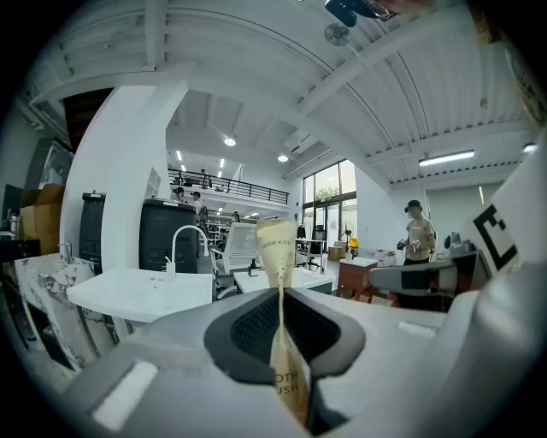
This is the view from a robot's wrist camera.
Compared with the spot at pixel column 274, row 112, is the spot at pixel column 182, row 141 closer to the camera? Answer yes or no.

no

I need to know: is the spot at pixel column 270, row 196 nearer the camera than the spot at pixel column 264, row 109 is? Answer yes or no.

no

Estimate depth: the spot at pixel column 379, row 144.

1.75 m

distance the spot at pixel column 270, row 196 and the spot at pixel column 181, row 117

5.51 m

